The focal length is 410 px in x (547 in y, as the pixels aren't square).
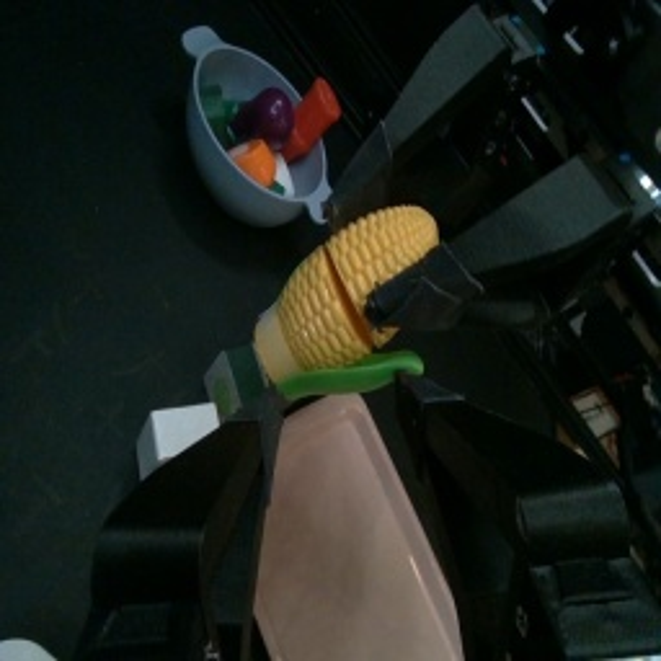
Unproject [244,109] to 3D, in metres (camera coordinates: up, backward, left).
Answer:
(0.130, -0.313, 0.068)

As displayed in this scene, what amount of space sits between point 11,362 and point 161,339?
0.245ft

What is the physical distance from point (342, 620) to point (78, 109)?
1.022 feet

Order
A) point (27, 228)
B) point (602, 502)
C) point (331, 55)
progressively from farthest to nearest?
1. point (331, 55)
2. point (27, 228)
3. point (602, 502)

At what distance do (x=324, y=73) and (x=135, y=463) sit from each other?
39.1cm

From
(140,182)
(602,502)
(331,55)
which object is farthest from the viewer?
(331,55)

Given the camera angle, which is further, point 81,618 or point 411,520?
point 411,520

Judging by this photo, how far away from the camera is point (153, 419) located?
0.659 feet

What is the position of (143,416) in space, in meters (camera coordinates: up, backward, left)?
(-0.036, -0.230, 0.108)

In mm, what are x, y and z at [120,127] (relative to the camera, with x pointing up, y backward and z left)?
(110, -286, 151)

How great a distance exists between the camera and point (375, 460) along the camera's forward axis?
32.0 centimetres

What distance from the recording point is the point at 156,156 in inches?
11.66

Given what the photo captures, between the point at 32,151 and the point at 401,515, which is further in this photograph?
the point at 401,515

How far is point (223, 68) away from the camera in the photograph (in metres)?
0.329

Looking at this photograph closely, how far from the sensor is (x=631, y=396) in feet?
2.178

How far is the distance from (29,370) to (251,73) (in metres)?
0.243

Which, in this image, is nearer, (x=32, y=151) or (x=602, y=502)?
(x=602, y=502)

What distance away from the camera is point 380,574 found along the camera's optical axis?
0.958 feet

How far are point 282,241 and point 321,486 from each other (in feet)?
0.505

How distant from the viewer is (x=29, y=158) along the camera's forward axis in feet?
0.793

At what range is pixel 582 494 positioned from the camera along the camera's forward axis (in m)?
0.073

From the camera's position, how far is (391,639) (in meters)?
0.280

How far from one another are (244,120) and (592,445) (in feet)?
1.819
